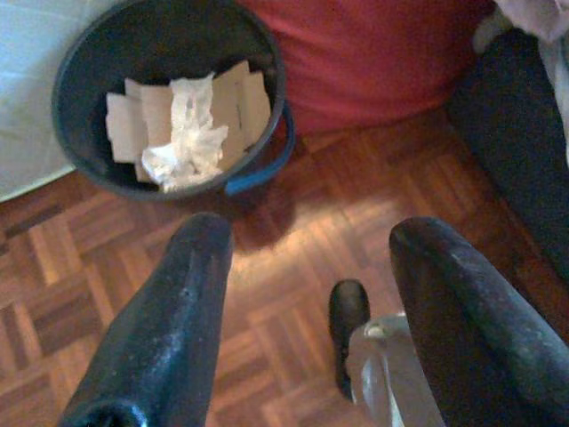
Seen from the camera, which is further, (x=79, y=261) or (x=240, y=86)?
(x=79, y=261)

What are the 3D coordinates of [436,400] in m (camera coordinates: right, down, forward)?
(0.034, 0.042, 0.079)

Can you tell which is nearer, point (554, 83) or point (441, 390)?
point (441, 390)

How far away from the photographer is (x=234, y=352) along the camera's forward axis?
633 mm

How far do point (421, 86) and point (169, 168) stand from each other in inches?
17.58

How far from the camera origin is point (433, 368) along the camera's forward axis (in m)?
0.079

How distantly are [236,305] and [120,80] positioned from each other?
0.418 metres

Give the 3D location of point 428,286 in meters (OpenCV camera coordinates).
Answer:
(0.033, 0.017, 0.080)

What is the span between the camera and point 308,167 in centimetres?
70.0

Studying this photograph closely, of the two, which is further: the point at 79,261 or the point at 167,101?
the point at 79,261

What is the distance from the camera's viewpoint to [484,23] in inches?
20.30

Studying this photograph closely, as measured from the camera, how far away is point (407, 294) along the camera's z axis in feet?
0.309

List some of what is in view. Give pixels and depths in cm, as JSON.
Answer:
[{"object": "wooden floor", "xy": [267, 294], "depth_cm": 65.2}, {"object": "dark bin", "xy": [80, 53], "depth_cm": 48.0}]

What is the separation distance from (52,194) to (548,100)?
2.820 ft

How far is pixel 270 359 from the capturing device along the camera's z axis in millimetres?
626

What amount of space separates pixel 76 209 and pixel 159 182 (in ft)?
0.958

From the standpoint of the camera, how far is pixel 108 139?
53.4 cm

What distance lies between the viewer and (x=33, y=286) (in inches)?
27.01
